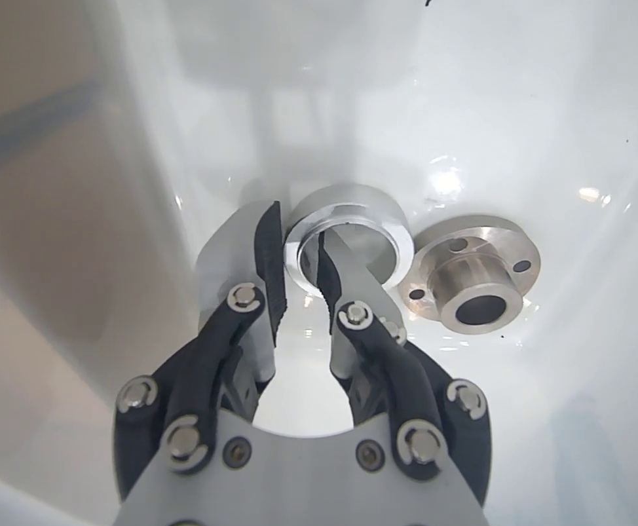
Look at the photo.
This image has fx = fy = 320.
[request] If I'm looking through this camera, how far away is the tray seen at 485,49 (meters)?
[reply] 0.082 meters.
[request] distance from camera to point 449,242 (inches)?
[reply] 4.7 inches.
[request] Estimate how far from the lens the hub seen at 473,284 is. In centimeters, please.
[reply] 11.4 centimeters.
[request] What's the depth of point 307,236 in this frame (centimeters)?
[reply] 11.3 centimeters.
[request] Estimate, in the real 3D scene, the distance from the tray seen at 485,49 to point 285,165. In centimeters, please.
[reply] 6.7 centimeters.
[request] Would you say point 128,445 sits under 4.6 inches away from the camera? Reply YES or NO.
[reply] YES.
